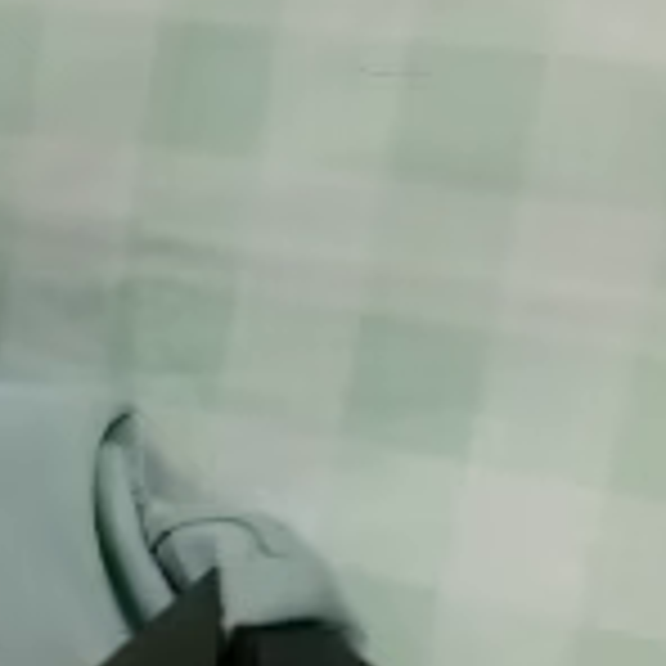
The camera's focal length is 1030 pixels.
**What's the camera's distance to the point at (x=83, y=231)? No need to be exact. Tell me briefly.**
0.33m, roughly.

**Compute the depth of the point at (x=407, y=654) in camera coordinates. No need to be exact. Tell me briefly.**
That's 0.31m.

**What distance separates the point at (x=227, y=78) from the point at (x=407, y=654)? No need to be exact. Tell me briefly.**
Approximately 0.18m.

